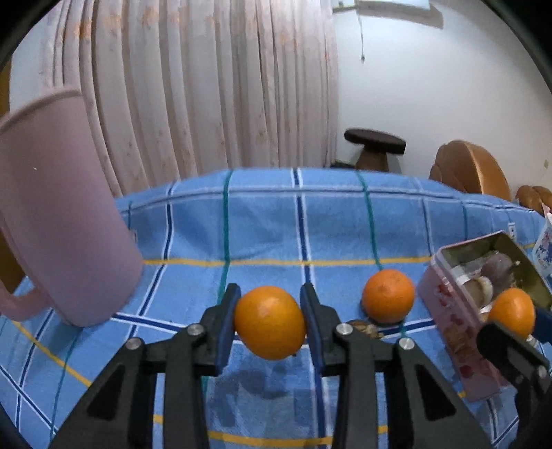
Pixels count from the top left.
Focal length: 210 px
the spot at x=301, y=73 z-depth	51in.
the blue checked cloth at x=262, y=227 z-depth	9in.
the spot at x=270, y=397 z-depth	4in.
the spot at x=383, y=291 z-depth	6in.
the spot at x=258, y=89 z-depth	38in.
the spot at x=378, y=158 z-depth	65in.
